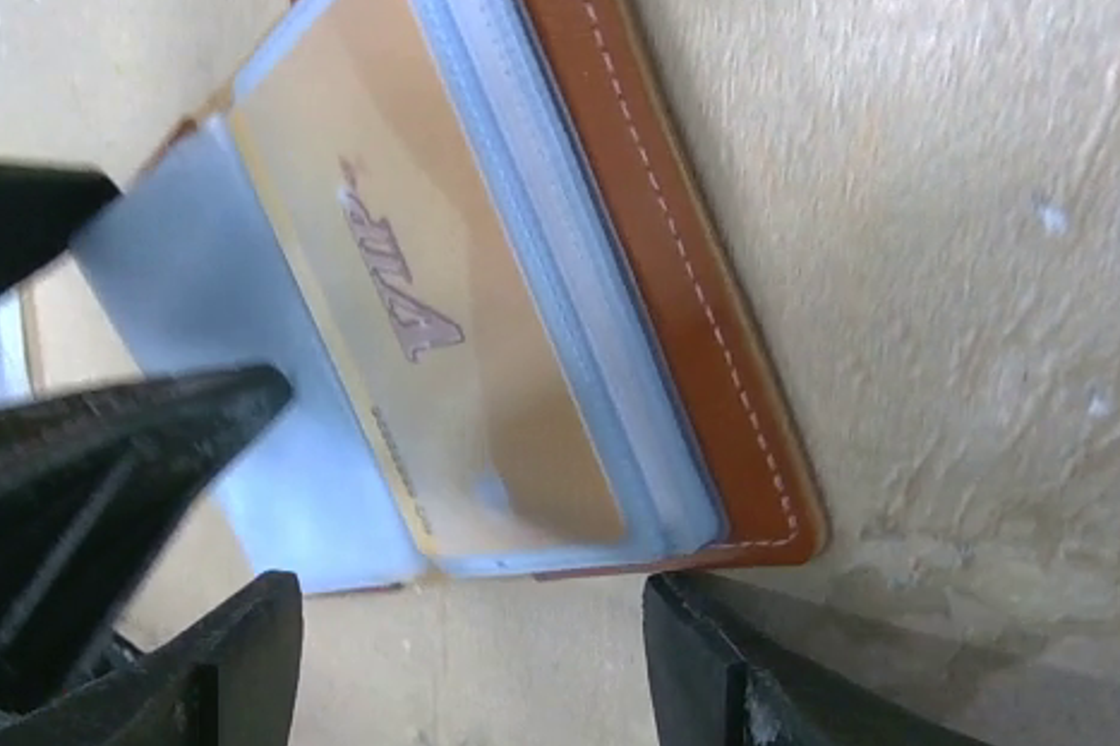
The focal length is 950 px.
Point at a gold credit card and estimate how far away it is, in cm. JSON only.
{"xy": [351, 140], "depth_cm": 14.2}
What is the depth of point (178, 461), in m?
0.17
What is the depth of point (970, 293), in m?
0.10
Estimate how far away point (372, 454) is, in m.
0.18
